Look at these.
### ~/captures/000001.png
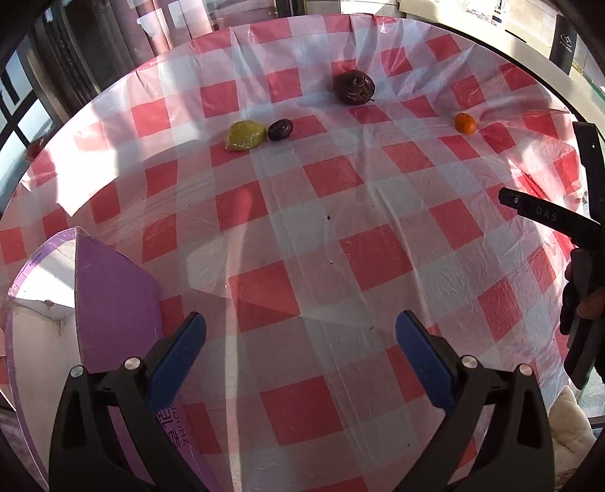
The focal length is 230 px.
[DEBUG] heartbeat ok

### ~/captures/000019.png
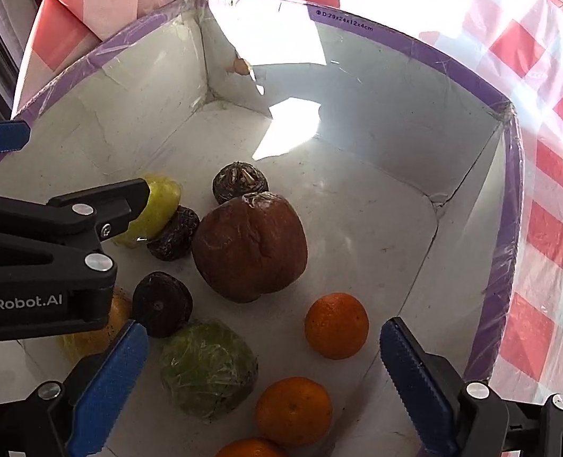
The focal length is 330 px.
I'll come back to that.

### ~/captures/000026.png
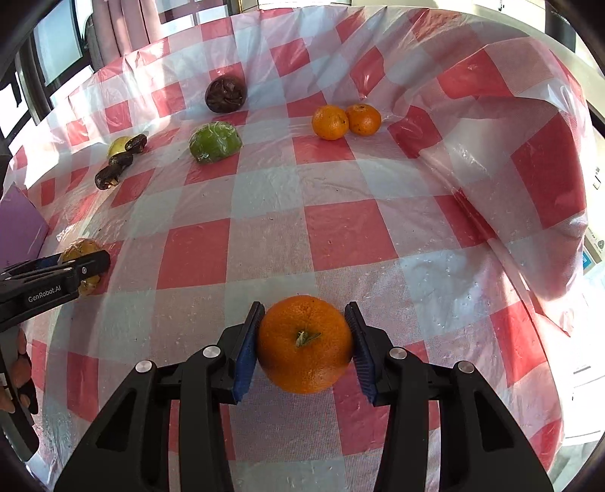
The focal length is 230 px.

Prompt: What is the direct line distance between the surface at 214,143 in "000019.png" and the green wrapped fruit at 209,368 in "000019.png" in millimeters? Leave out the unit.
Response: 189

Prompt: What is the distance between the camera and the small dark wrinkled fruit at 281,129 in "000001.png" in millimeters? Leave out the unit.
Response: 277

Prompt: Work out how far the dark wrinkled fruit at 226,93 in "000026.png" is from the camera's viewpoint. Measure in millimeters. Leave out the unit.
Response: 260

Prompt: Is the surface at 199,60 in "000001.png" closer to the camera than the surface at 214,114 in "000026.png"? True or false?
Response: True.

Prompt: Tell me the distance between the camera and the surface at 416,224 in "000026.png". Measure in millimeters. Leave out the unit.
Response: 160

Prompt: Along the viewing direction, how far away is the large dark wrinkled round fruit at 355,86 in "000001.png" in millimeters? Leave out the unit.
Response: 290

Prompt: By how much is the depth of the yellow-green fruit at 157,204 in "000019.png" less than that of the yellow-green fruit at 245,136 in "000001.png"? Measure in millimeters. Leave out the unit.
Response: 82

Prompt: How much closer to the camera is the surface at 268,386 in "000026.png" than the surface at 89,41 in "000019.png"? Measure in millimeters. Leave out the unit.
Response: 60

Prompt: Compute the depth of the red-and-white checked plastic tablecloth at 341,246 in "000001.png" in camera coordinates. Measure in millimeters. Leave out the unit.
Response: 222

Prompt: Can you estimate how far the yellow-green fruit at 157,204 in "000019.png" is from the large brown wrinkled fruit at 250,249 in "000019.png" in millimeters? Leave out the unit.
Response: 79

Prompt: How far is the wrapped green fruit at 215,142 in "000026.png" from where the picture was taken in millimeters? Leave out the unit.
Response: 207

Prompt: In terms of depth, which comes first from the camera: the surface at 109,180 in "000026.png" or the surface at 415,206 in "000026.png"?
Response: surface at 415,206 in "000026.png"

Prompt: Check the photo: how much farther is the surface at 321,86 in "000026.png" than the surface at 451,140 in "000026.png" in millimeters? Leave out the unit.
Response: 113

